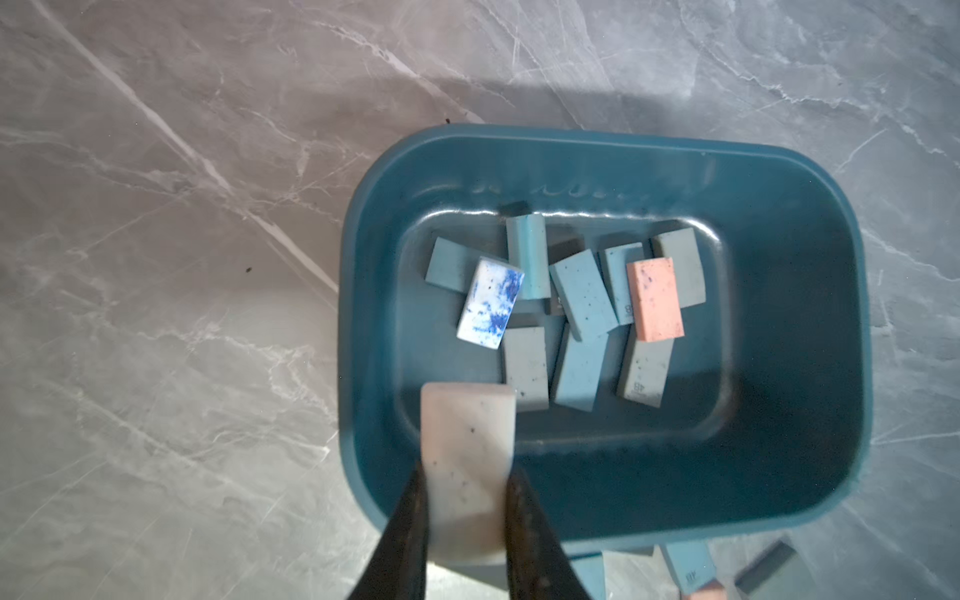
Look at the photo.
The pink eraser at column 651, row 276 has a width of 27 mm.
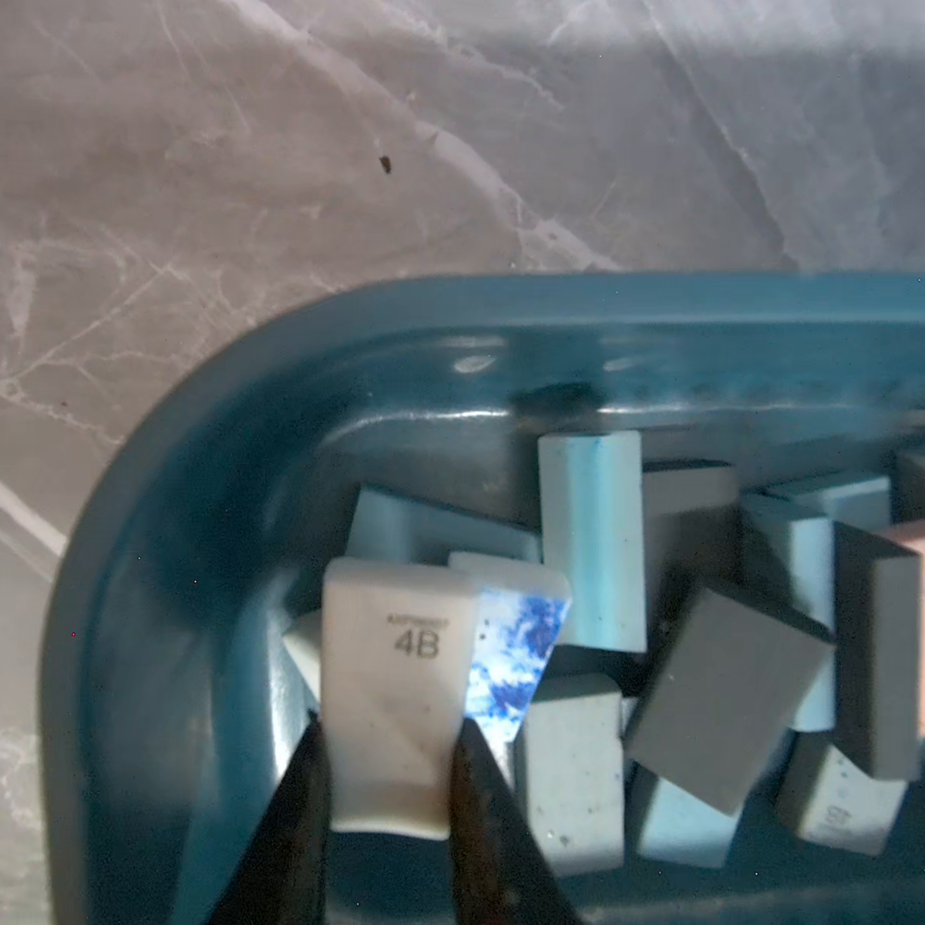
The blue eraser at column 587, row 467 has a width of 21 mm.
